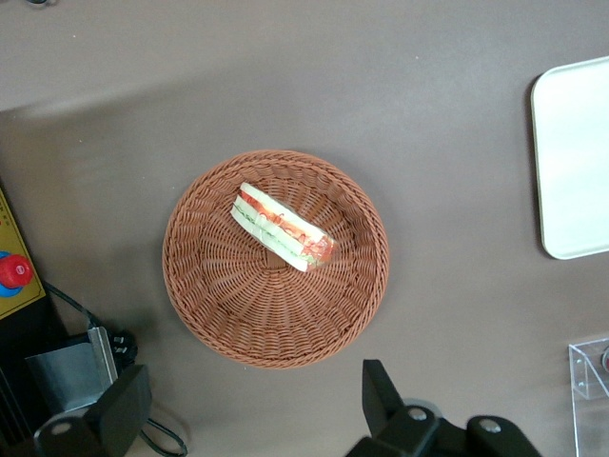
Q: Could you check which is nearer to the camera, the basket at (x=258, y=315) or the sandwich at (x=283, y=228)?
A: The sandwich.
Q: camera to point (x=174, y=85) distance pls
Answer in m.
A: Depth: 0.486 m.
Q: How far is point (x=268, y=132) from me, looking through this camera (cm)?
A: I'd estimate 50.0 cm.
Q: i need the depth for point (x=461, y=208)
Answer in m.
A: Its depth is about 0.525 m.
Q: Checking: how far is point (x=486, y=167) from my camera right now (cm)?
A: Roughly 51.6 cm.
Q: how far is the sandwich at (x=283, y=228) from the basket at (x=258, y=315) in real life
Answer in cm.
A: About 16.9 cm apart.
